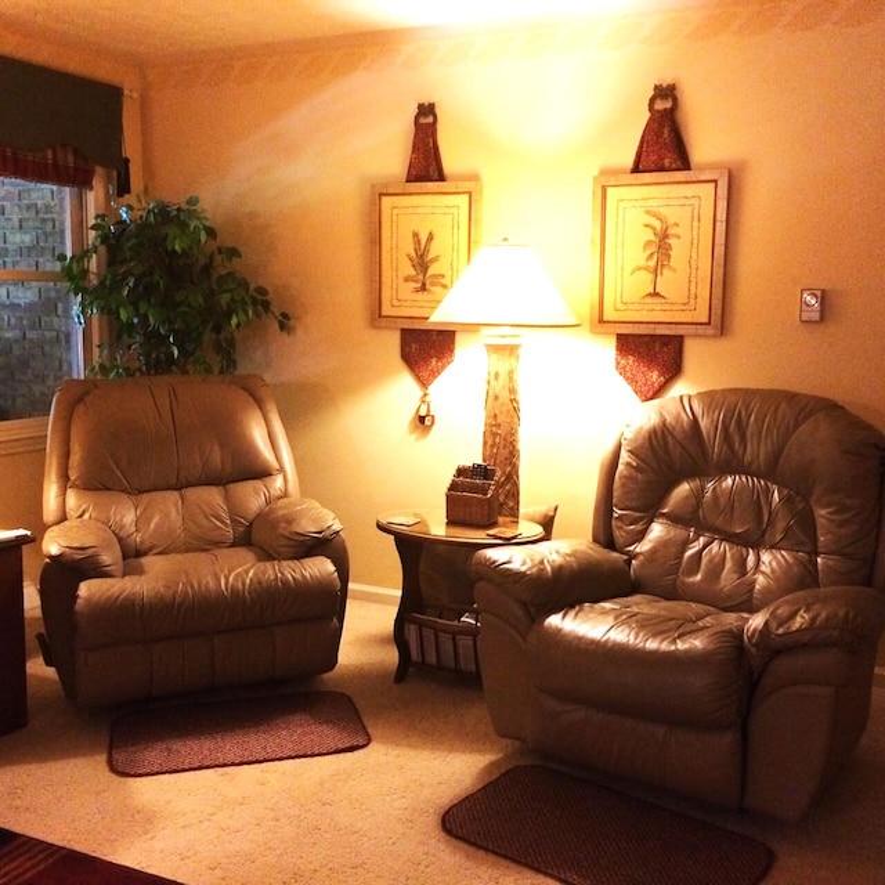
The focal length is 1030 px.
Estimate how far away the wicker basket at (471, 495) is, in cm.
346.5
